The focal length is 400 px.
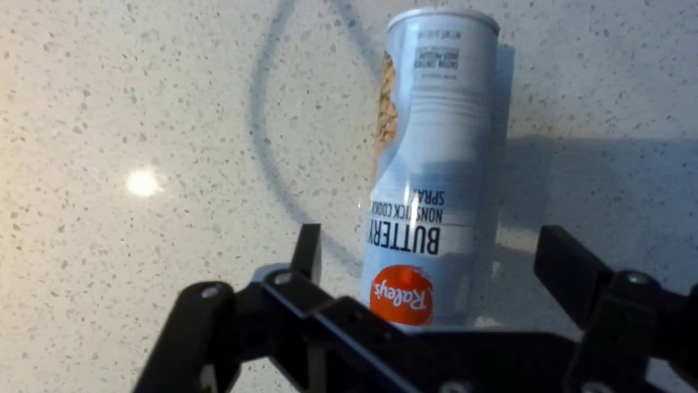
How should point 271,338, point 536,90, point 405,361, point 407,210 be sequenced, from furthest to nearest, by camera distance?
point 536,90 > point 407,210 > point 271,338 > point 405,361

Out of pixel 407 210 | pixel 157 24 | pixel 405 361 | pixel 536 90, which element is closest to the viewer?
pixel 405 361

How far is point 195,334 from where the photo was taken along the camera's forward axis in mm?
92

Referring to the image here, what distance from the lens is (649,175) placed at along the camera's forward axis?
0.256 m

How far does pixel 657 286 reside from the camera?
11.4 cm

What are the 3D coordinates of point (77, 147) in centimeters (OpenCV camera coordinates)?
(-15.3, -2.8, 22.2)

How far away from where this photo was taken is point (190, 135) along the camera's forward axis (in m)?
0.226

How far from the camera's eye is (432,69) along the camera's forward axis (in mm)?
184

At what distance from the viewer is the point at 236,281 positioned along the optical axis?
0.759ft

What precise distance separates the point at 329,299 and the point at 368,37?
17.9 centimetres

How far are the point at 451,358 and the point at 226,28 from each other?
0.214m

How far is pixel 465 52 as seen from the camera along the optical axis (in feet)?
0.603

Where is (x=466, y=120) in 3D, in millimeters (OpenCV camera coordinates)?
(53, -36, 186)

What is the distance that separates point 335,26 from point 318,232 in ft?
0.459

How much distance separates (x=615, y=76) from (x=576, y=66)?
0.087 feet

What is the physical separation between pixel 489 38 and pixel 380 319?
0.154m

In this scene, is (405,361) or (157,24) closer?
(405,361)

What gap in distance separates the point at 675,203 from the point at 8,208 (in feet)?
1.308

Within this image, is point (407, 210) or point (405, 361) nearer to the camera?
point (405, 361)

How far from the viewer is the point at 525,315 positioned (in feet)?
0.822

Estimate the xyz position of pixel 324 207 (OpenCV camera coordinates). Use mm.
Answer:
(-16, 6, 234)

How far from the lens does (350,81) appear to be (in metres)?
0.234
